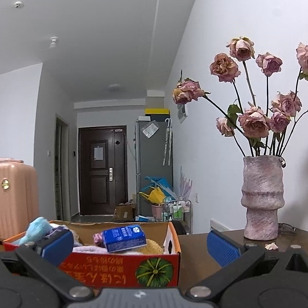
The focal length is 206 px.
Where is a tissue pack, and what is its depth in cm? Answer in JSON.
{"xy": [124, 237], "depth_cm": 35.8}
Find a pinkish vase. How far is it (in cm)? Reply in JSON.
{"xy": [262, 198], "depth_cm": 48.4}
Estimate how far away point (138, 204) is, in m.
3.16
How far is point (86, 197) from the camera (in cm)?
479.9
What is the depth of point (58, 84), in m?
3.31
